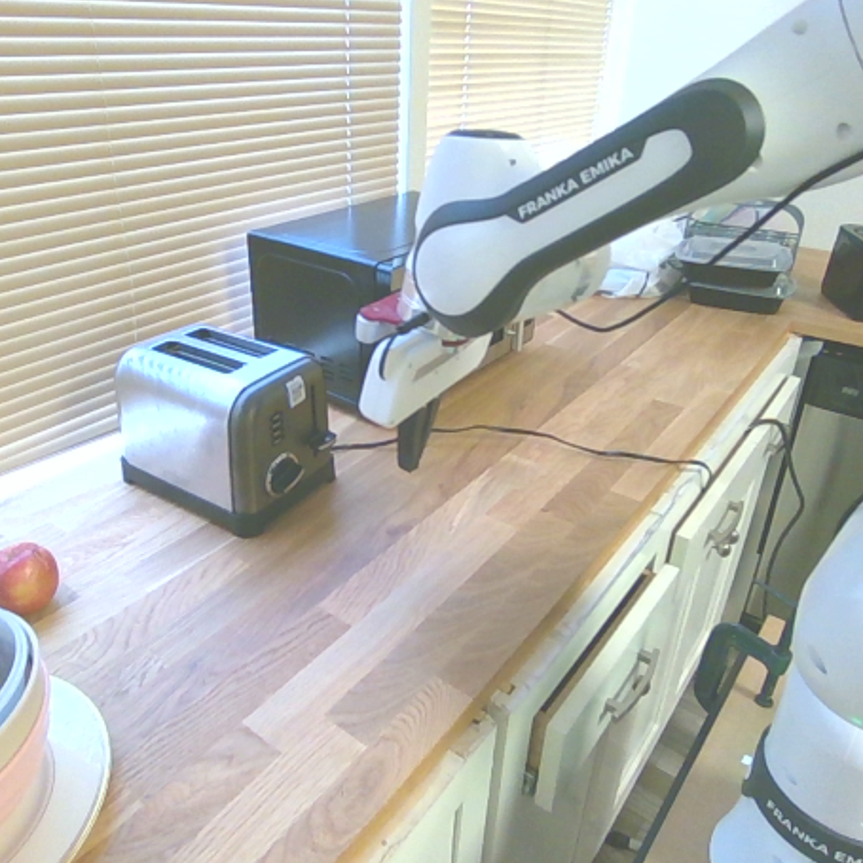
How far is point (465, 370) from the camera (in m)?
0.80
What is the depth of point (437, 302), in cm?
56.2
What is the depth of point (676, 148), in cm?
44.8
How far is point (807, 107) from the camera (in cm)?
42.4
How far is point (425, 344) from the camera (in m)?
0.69
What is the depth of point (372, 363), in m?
0.68
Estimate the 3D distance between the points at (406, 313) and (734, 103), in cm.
33.5
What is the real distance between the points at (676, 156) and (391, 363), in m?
0.29
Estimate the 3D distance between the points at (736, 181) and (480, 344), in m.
0.38
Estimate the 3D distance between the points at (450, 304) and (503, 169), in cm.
14.5
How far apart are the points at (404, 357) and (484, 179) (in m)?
0.16
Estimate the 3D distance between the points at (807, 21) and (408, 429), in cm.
47.3
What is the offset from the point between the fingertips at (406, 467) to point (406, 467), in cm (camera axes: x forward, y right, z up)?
-1.0, 0.0, 0.1
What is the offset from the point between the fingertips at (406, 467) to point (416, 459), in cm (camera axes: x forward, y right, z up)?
-1.6, 0.9, 0.9
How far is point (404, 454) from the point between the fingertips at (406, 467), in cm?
2.5
